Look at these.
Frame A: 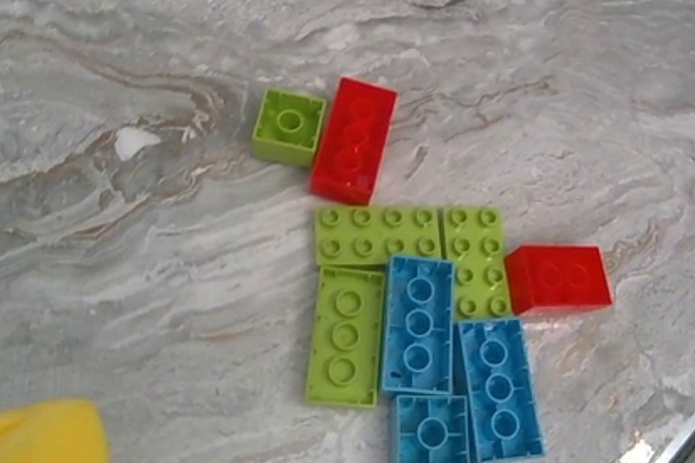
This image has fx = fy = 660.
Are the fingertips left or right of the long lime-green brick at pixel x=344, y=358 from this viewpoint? right
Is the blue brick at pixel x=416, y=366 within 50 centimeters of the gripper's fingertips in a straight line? yep
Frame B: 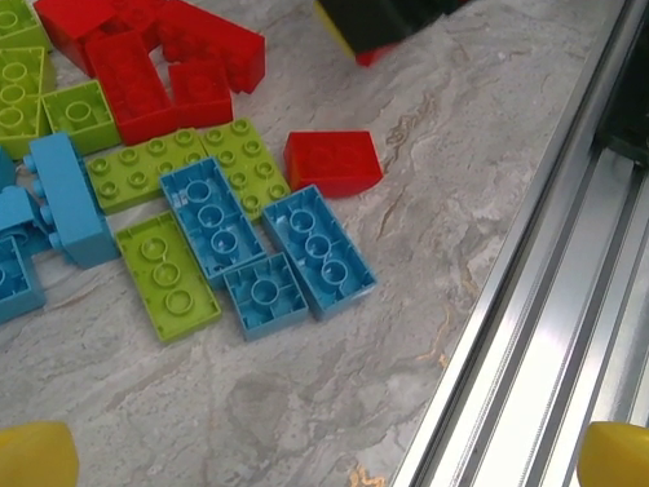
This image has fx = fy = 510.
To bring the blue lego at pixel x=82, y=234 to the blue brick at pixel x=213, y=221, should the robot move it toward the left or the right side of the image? right
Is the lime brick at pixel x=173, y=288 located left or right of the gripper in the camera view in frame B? left
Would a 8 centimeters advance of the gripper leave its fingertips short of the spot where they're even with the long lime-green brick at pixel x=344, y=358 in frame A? yep
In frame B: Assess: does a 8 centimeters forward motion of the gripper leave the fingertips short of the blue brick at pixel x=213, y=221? yep
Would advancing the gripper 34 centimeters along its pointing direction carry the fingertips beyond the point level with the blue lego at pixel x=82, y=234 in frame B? yep
